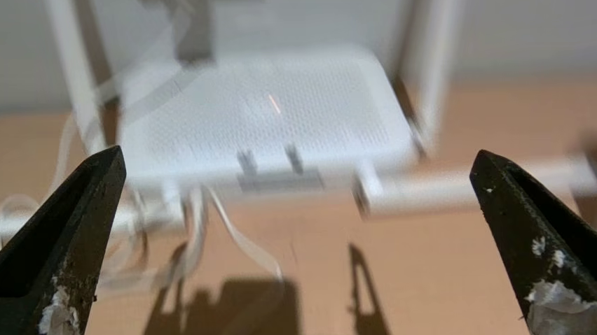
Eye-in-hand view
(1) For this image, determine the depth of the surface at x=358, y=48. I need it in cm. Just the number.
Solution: 39.4
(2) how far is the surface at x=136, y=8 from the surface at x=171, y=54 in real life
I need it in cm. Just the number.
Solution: 4.7
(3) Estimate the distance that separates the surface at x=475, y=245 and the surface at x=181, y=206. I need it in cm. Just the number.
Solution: 21.9
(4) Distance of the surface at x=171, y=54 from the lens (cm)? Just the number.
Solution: 35.3
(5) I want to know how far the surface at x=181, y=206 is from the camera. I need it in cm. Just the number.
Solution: 32.7
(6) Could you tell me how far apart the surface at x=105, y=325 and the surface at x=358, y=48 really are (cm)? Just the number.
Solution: 29.2
